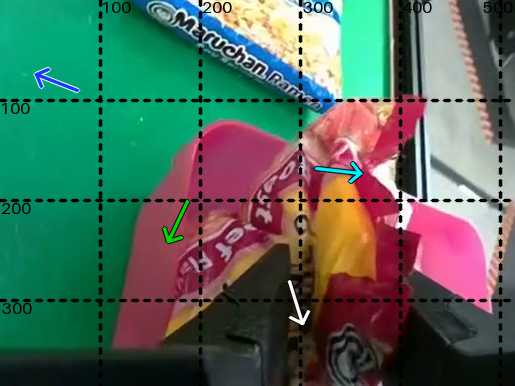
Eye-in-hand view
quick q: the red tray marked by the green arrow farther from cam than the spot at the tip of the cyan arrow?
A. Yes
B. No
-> A.
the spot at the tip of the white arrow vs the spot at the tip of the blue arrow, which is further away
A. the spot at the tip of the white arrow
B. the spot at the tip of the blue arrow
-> B.
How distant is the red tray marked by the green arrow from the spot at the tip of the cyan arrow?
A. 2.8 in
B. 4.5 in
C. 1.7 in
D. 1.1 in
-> A.
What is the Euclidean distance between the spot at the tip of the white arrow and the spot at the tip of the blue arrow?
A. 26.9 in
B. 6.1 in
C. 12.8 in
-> B.
